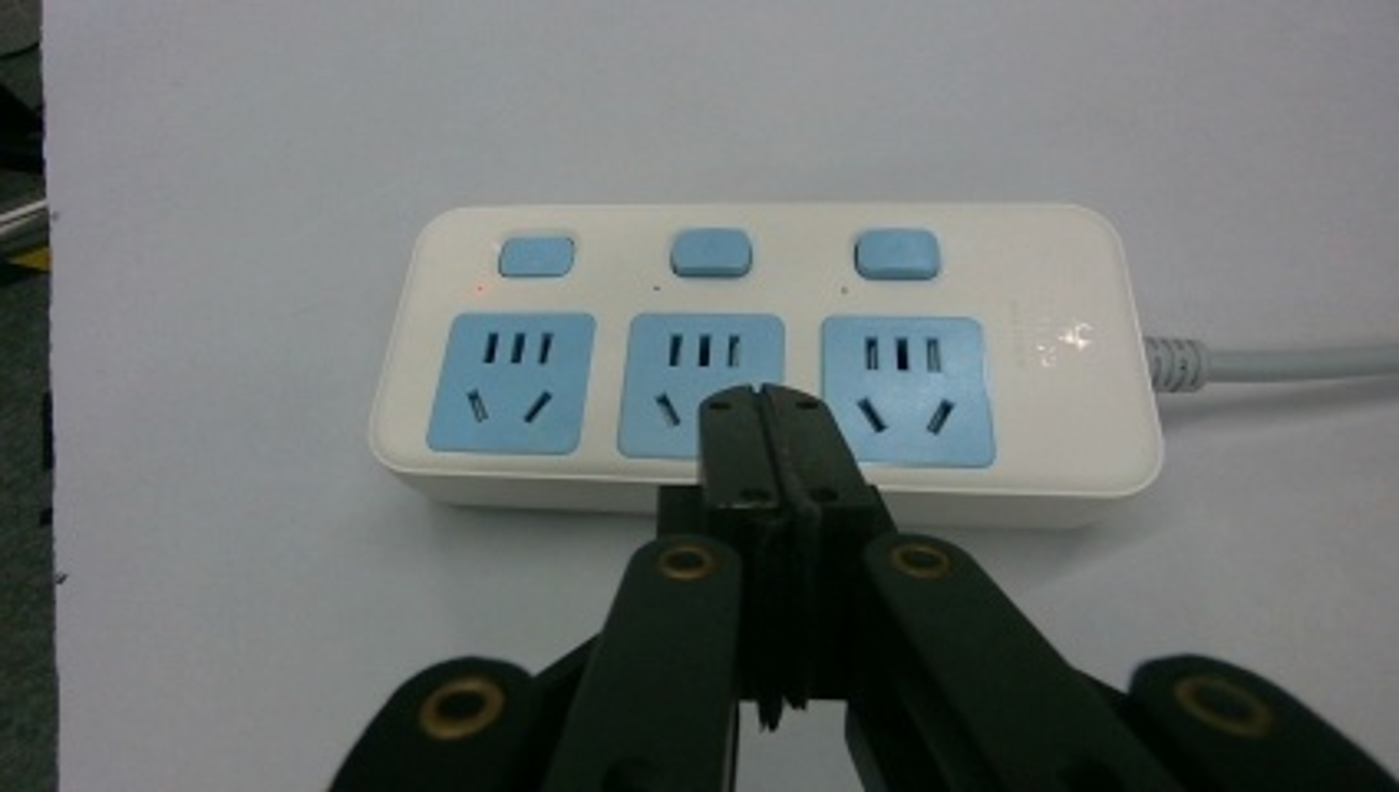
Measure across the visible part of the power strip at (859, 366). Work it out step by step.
Real size ≈ 16.3 cm
Edges: (387, 366), (1143, 366)
Size in the image = 1143 - 387 = 756 px
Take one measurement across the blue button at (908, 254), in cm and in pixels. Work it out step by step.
Real size ≈ 1.8 cm
Edges: (856, 254), (938, 254)
Size in the image = 938 - 856 = 82 px
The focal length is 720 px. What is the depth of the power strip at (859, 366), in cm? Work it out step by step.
Depth = focal length × real size / size in the image = 720 × 16.3 / 756 = 15.5 cm
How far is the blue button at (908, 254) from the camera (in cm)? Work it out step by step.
Depth = focal length × real size / size in the image = 720 × 1.8 / 82 = 15.8 cm
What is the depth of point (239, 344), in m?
0.20
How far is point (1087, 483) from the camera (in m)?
0.14
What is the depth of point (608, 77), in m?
0.23
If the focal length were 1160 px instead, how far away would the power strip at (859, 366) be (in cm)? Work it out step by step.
Depth = focal length × real size / size in the image = 1160 × 16.3 / 756 = 25.0 cm
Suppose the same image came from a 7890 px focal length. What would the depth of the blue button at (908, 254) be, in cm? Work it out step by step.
Depth = focal length × real size / size in the image = 7890 × 1.8 / 82 = 173.2 cm
